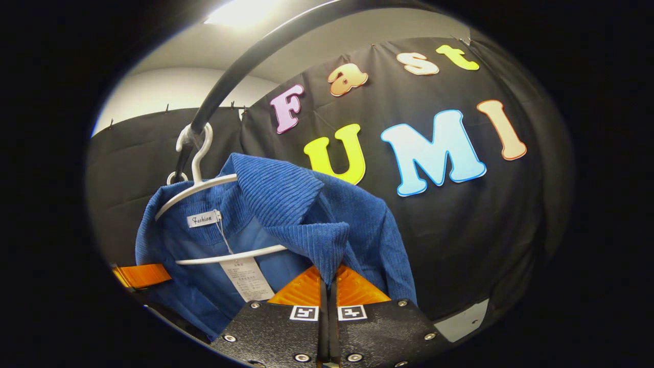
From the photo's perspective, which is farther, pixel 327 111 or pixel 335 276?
pixel 327 111

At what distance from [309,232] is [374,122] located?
64.9 cm

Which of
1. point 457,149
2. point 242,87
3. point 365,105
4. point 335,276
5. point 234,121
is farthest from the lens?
point 242,87

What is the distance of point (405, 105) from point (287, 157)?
0.687 meters

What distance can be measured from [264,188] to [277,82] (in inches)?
110.08

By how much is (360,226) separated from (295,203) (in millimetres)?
83

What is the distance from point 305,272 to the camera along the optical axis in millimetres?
117

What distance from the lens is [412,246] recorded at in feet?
1.816

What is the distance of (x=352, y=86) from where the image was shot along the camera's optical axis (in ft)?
2.120

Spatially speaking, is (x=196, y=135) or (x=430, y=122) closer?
(x=196, y=135)

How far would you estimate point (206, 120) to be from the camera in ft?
0.384

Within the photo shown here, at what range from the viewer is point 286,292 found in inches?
3.37

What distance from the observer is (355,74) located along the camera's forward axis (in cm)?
62.2

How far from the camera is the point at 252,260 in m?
0.160

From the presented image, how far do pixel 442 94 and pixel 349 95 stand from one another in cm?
43.9

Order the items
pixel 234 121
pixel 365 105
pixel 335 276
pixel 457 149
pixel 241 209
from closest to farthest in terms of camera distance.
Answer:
1. pixel 335 276
2. pixel 241 209
3. pixel 457 149
4. pixel 365 105
5. pixel 234 121

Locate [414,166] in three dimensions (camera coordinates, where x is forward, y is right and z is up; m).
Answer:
(0.543, 0.318, 0.091)

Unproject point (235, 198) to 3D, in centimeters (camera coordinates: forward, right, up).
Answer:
(16.9, -10.8, -1.3)

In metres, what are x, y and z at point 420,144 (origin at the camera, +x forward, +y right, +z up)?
(0.521, 0.340, 0.184)

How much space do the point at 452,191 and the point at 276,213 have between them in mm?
594

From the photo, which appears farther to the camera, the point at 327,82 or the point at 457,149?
the point at 327,82

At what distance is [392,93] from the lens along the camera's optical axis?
0.553 m

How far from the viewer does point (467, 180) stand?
0.429 m
